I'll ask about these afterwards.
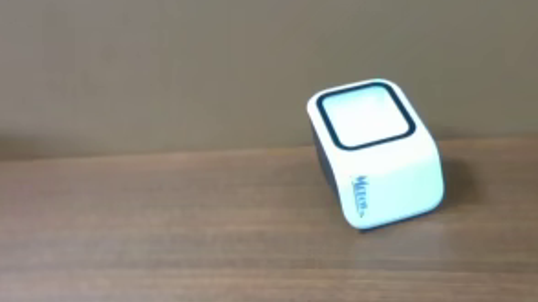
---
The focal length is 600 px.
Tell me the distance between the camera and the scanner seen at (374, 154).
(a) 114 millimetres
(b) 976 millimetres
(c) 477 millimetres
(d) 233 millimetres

(c)

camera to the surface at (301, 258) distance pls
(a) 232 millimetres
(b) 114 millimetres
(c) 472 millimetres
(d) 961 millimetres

(c)

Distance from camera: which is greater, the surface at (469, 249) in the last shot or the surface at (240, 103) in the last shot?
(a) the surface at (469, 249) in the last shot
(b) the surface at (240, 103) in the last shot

(b)

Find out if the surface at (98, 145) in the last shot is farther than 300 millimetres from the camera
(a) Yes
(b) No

(a)

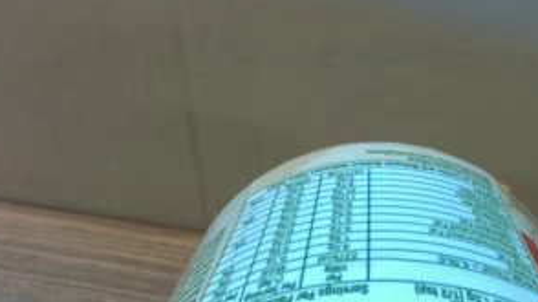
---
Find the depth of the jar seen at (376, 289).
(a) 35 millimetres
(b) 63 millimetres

(b)

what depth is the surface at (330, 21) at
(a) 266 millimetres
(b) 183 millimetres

(b)

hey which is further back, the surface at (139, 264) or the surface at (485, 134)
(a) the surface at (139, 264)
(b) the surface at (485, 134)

(a)

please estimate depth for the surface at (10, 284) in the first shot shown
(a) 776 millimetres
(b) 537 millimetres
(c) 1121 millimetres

(b)

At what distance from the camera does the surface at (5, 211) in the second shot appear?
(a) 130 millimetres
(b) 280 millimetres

(b)

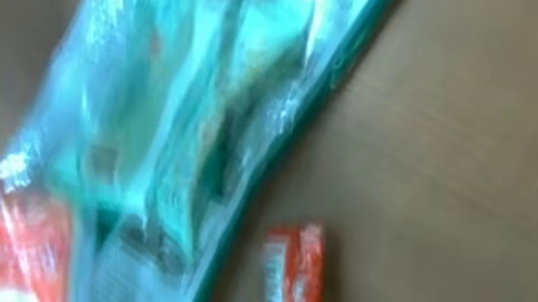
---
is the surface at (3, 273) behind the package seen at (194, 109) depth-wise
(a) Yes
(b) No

(a)

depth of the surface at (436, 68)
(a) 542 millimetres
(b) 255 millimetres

(b)

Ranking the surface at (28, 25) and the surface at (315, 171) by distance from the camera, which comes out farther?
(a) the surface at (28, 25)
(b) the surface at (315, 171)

(a)

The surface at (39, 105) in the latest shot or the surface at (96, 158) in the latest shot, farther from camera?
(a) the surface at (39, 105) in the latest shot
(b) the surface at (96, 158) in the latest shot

(a)

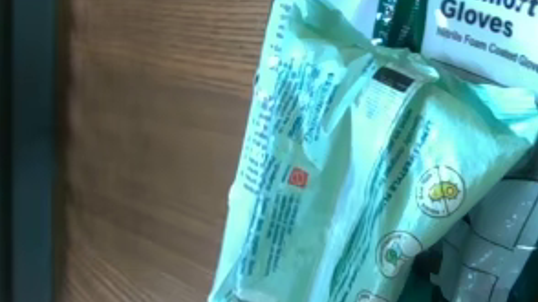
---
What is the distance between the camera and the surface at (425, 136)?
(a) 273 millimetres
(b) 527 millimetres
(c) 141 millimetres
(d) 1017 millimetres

(c)

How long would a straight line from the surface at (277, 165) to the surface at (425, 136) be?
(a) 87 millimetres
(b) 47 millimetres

(b)

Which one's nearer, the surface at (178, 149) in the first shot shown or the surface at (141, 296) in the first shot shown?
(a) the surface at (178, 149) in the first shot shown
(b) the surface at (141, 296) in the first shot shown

(b)

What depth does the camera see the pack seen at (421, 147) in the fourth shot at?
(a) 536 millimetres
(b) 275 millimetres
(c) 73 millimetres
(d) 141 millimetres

(d)

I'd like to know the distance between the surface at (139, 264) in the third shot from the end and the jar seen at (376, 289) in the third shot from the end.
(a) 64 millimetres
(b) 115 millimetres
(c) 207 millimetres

(c)

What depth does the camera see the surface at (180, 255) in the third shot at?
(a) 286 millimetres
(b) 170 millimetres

(a)

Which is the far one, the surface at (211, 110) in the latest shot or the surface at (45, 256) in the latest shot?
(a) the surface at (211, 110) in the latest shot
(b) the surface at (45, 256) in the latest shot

(b)

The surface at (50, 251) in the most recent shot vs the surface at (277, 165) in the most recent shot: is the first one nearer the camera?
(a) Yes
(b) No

(b)

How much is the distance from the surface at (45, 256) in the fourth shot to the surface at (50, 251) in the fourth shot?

5 millimetres

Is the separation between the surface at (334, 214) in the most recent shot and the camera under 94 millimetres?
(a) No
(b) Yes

(a)

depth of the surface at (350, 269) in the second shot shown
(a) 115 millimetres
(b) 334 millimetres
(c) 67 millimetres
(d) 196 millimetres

(c)

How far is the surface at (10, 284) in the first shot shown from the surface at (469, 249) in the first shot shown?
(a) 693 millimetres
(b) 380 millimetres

(b)

